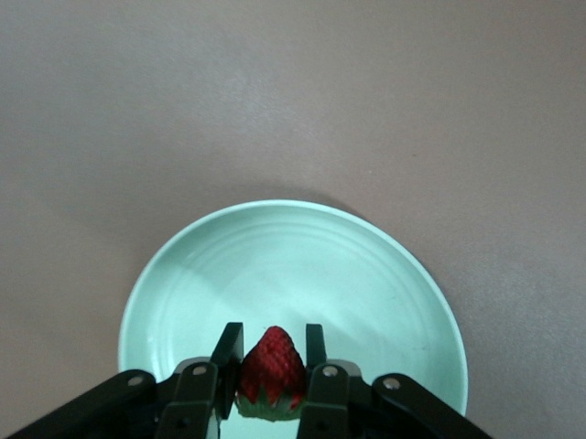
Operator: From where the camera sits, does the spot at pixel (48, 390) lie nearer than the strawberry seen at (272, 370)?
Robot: no
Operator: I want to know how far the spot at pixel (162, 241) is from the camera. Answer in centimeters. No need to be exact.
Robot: about 23 cm
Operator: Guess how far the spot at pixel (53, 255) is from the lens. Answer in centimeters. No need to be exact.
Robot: about 24 cm
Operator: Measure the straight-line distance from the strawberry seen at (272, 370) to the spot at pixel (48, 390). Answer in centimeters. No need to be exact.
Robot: about 22 cm
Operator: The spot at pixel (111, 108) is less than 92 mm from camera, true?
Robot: no
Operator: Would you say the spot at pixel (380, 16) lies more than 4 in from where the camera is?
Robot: yes
